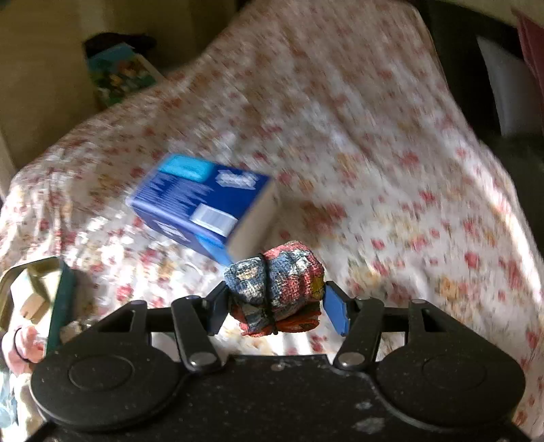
Operator: Which one is deeper in the image, point (472, 247) or point (341, 64)?
Robot: point (341, 64)
Operator: From where this photo was taken, how far away is point (460, 174)?
Robot: around 34.1cm
Operator: Where along the depth axis is point (375, 108), counting from the camera?
Robot: around 47.6cm
Operator: I'd like the distance from the camera to point (322, 218).
Robot: around 28.7cm
Operator: Quick sanity check: point (434, 263) more than 33cm out from the camera?
Robot: no
Operator: So how far away from us is point (118, 150) in this picture?
Robot: around 37.7cm
Operator: I'd like to know the distance between point (375, 108) and point (460, 174).
Robot: around 23.5cm
